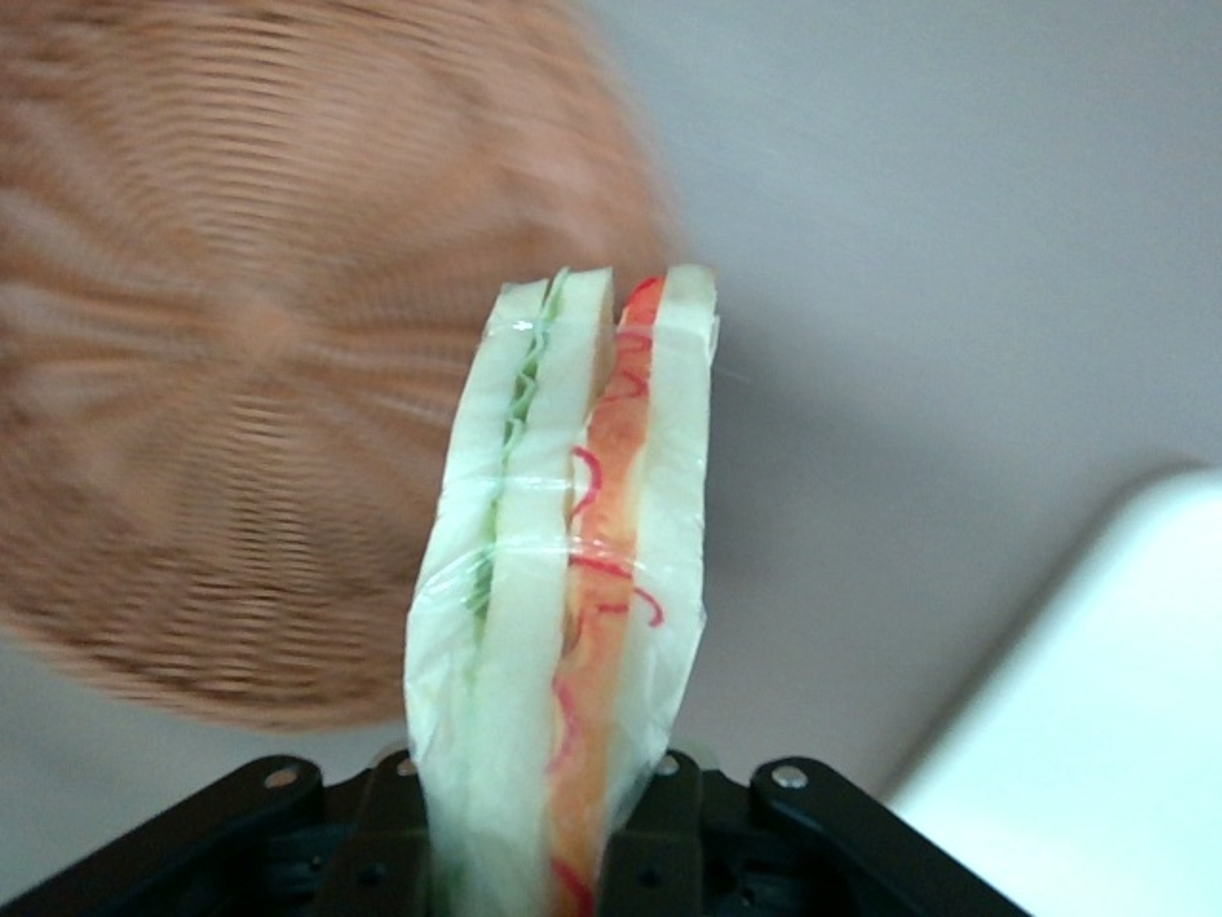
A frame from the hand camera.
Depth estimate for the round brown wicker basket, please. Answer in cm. 26.2
